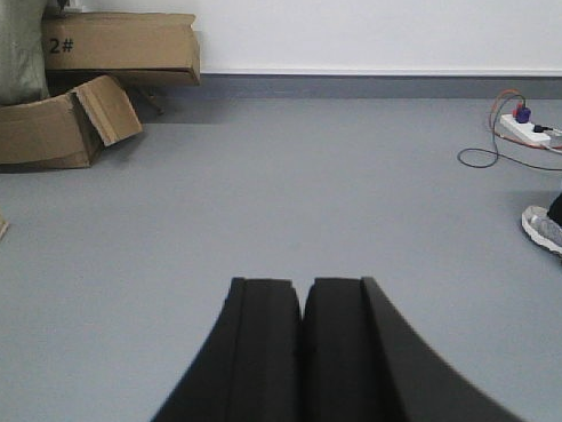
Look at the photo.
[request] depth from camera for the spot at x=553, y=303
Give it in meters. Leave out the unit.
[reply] 1.41
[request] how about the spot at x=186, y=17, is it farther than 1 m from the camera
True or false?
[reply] true
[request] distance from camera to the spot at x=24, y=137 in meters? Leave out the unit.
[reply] 1.79
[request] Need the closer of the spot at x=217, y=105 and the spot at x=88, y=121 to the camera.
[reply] spot at x=88, y=121
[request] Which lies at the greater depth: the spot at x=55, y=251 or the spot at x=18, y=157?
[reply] spot at x=18, y=157
